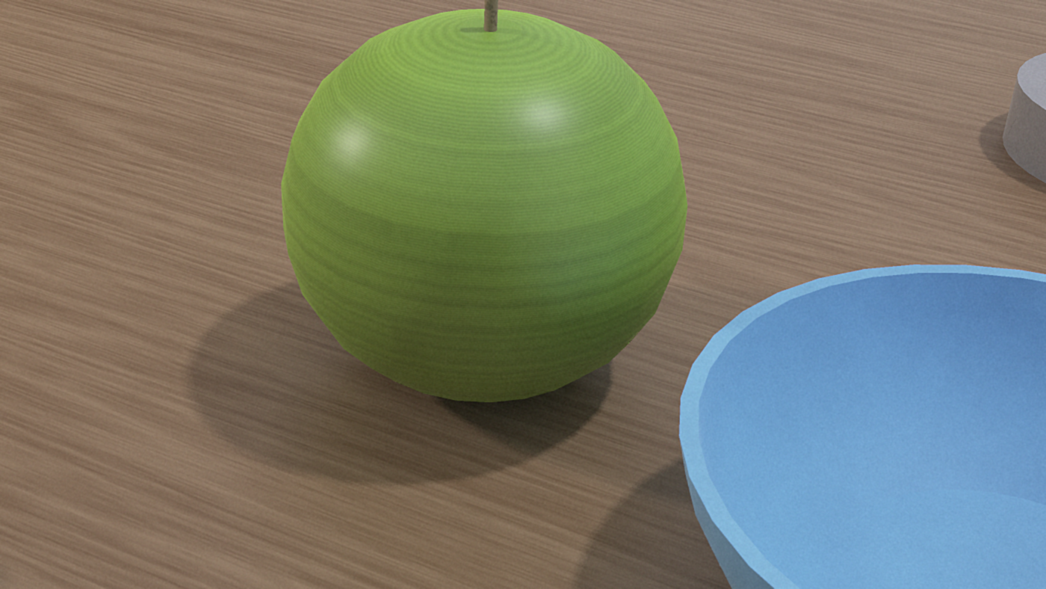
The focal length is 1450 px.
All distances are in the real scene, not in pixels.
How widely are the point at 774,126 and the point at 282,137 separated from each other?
0.139 m

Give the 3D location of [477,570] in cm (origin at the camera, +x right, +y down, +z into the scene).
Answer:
(-0.8, 4.8, 25.2)

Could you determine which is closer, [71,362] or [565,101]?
[565,101]

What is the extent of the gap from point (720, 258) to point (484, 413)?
0.282 feet

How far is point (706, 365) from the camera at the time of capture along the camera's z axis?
244mm

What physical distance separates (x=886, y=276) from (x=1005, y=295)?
24mm

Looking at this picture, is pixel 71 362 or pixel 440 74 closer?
pixel 440 74

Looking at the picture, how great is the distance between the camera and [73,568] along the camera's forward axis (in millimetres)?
249

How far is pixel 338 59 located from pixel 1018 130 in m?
0.200

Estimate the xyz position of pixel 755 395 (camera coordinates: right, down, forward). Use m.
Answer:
(0.042, 0.018, 0.259)

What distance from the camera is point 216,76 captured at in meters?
0.429

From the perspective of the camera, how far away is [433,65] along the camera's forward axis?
26.0 centimetres

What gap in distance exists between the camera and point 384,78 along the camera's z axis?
0.859 feet

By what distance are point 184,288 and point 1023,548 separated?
0.185m

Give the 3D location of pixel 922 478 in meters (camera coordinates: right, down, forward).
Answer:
(0.075, 0.034, 0.271)

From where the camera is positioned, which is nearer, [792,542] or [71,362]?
[792,542]

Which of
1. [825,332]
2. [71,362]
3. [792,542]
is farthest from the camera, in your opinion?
[71,362]

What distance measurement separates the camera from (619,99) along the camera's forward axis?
265 millimetres

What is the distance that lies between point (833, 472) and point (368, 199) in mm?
98

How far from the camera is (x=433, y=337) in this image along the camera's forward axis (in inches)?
10.23

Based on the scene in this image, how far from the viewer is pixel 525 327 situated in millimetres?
258

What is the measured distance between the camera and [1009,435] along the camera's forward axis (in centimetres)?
27.5

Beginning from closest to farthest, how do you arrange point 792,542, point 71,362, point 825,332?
point 792,542 → point 825,332 → point 71,362
